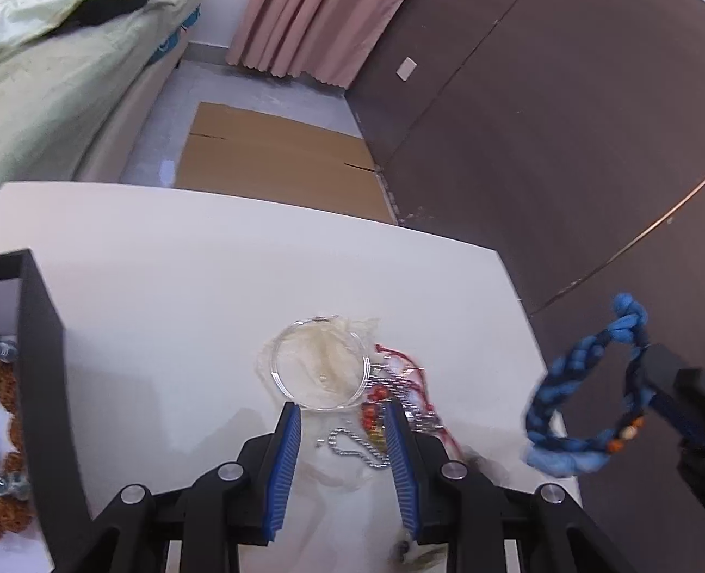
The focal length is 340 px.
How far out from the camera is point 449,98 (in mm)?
906

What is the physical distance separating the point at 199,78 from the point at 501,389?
153.6cm

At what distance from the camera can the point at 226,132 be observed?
3.220 ft

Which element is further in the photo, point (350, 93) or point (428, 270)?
point (350, 93)

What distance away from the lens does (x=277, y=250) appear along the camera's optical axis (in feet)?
0.675

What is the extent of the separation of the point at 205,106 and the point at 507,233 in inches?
42.81

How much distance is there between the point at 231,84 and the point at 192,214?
136.5 centimetres

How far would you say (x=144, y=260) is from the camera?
158 mm

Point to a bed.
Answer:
[18, 92]

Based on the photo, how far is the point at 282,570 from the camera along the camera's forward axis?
0.105 m

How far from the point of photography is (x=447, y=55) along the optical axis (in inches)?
35.85

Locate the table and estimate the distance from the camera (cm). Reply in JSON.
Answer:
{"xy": [181, 277], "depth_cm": 16.4}

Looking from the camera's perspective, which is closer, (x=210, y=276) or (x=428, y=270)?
(x=210, y=276)

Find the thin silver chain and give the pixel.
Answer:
(352,448)

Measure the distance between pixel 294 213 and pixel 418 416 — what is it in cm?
15.8

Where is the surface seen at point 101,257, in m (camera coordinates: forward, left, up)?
(0.145, 0.136, 0.020)

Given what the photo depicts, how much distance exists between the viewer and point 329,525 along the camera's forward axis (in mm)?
128

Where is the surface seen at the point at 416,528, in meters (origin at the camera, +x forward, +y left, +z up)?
(0.059, -0.015, -0.053)

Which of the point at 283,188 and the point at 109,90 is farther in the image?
the point at 283,188

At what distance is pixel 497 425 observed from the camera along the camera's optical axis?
20.9 centimetres
